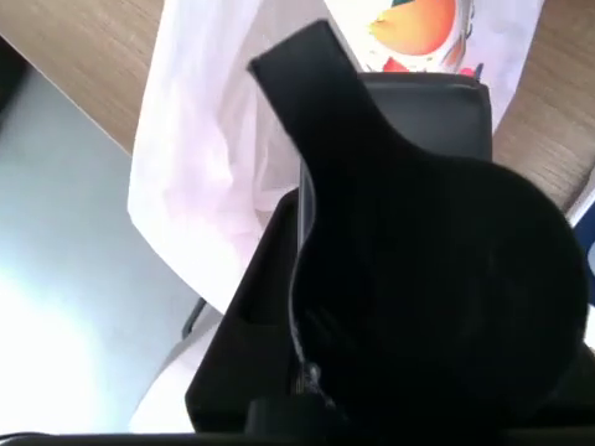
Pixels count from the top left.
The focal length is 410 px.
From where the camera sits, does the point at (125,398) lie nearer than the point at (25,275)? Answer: yes
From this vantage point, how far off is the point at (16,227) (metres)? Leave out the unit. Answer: 1.54
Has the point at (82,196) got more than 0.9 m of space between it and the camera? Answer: yes
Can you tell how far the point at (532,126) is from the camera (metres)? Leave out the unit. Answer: 0.24
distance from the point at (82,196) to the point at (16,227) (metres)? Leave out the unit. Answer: 0.31
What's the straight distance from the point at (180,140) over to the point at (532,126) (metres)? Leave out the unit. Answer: 0.21
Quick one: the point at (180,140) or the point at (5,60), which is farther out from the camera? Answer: point at (5,60)
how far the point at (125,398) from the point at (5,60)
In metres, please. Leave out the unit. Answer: 1.22
